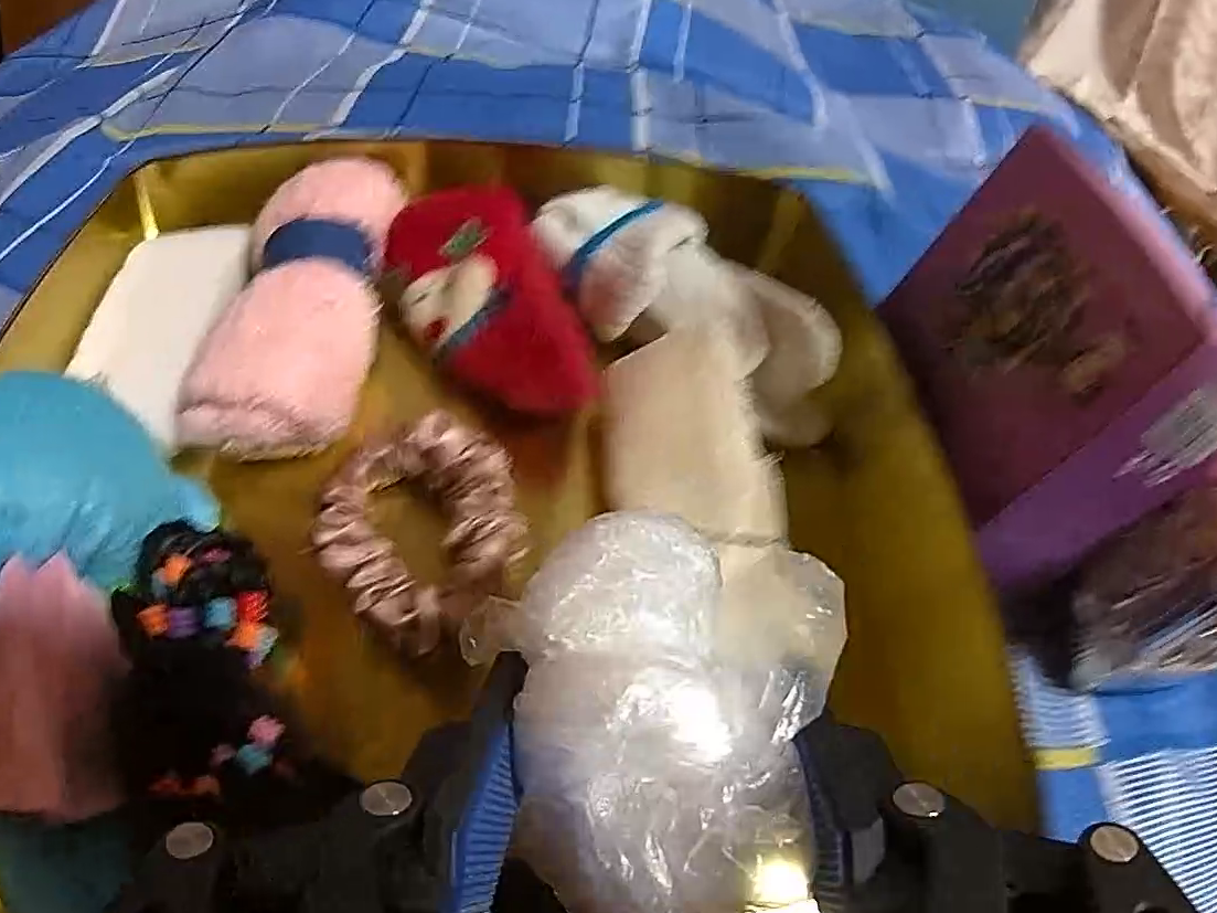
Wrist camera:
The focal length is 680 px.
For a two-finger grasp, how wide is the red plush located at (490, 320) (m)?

about 0.048 meters

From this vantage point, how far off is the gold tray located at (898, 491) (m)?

about 0.190 meters

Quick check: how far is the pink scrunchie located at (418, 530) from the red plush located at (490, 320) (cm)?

about 6.7 centimeters

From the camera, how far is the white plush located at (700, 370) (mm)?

about 191 millimeters

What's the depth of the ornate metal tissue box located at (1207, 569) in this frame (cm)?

about 15.2 centimeters

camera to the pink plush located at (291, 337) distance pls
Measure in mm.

about 161 millimeters

